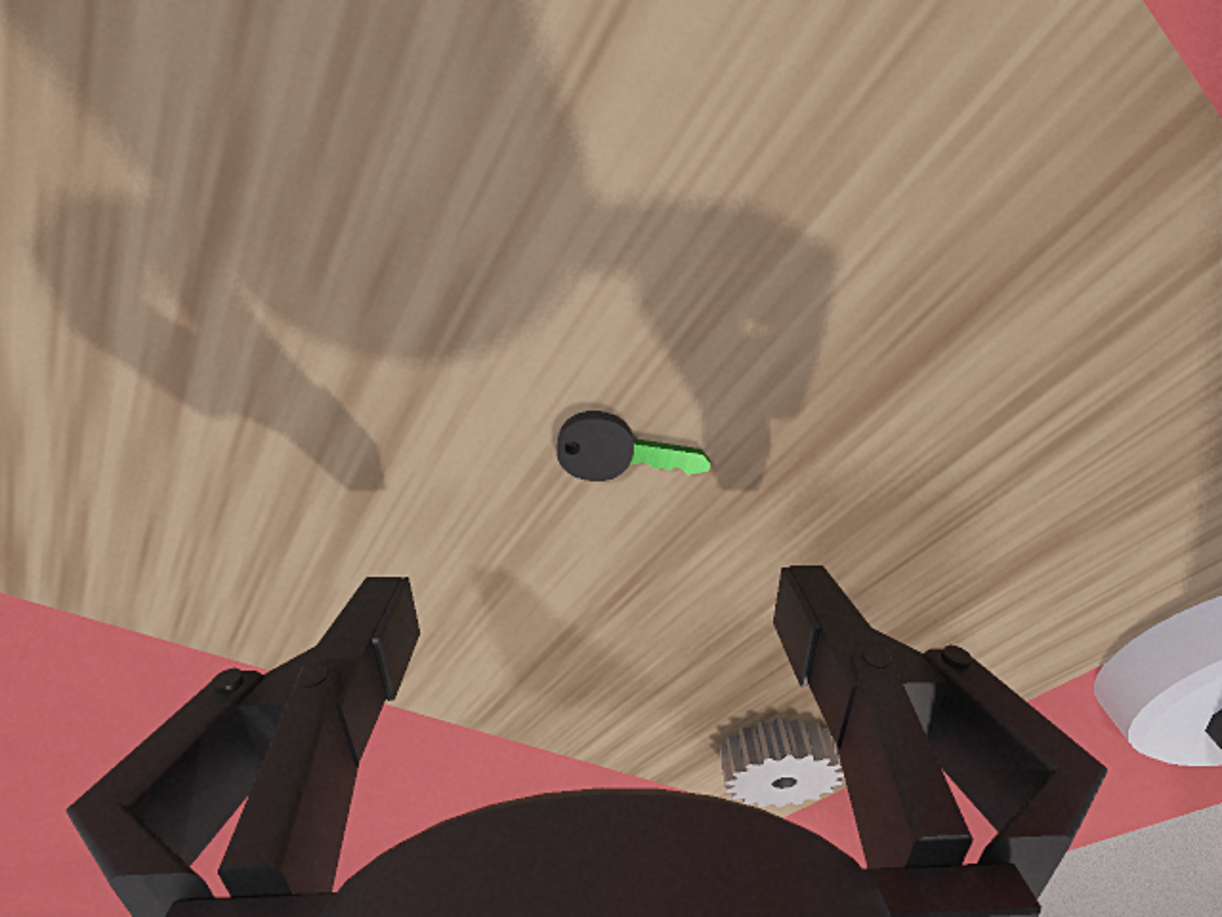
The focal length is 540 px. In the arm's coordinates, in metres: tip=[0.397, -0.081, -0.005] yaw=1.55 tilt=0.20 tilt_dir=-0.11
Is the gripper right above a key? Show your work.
Key: pixel (617, 449)
Where the gripper would land: (597, 520)
Offset right in the picture: about 0.005 m
Offset up in the picture: about 0.027 m
Picture right, in the arm's axes = (cos(yaw), sin(yaw)) = (cos(1.55), sin(1.55)) = (0.021, 1.000)
Picture up, in the arm's axes = (-sin(yaw), cos(yaw)) = (-1.000, 0.021)
Move = offset right * picture right + offset up * picture up = 0.005 * (0.021, 1.000) + 0.027 * (-1.000, 0.021) = (-0.027, 0.006) m
New position = tip + move = (0.397, -0.081) + (-0.027, 0.006) = (0.370, -0.075) m
Length of the move = sqrt((-0.027)^2 + 0.006^2) = 0.028 m
Lined up (within 0.02 m)? 0.028 >= 0.02, so no
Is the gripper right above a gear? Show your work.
Gear: pixel (779, 757)
Where the gripper would land: (597, 520)
Offset right in the picture: about 0.070 m
Offset up in the picture: about -0.116 m
Picture right, in the arm's axes = (cos(yaw), sin(yaw)) = (cos(1.55), sin(1.55)) = (0.021, 1.000)
Picture up, in the arm's axes = (-sin(yaw), cos(yaw)) = (-1.000, 0.021)
Move = offset right * picture right + offset up * picture up = 0.070 * (0.021, 1.000) + (-0.116) * (-1.000, 0.021) = (0.117, 0.068) m
New position = tip + move = (0.397, -0.081) + (0.117, 0.068) = (0.514, -0.013) m
Length of the move = sqrt(0.117^2 + 0.068^2) = 0.135 m
Lined up (within 0.02 m)? 0.135 >= 0.02, so no
